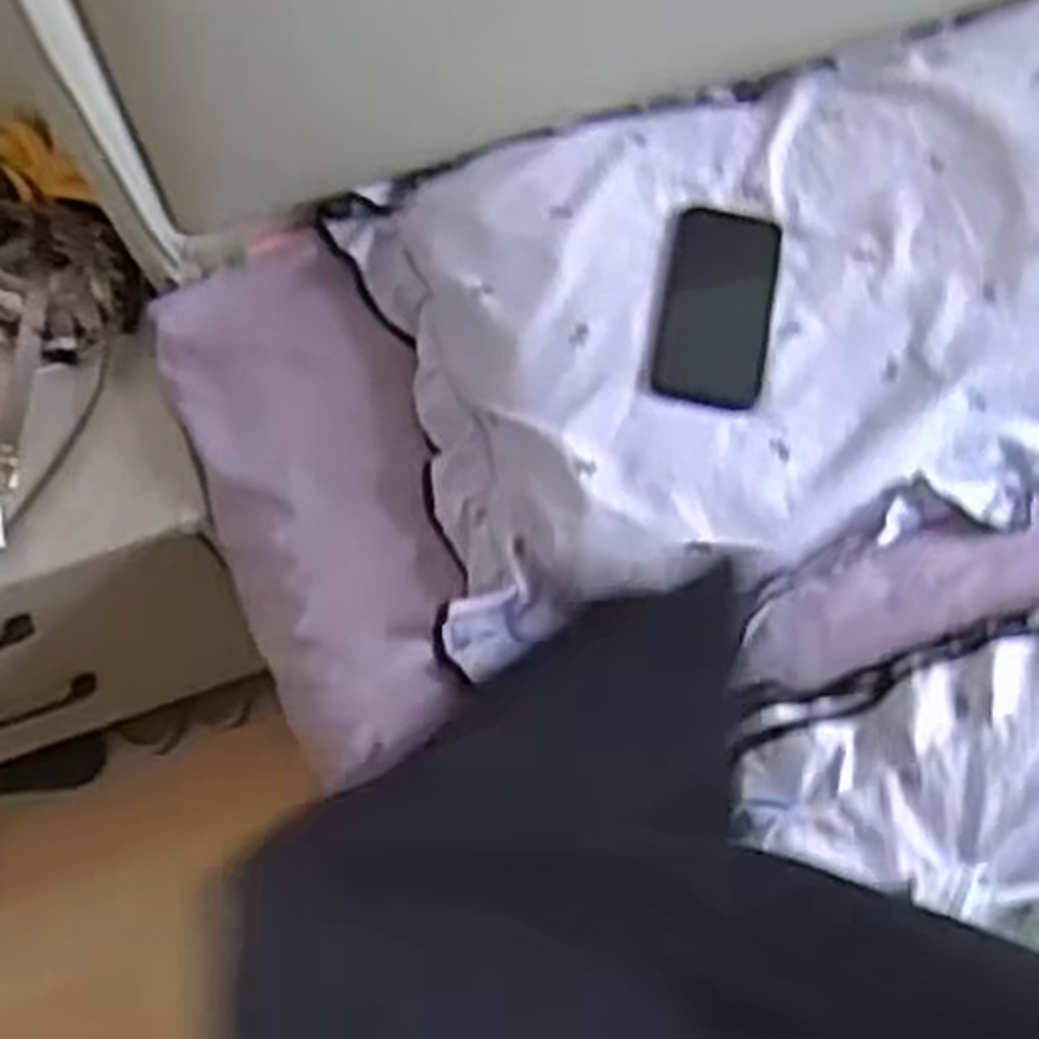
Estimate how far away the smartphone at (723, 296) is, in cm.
107.0
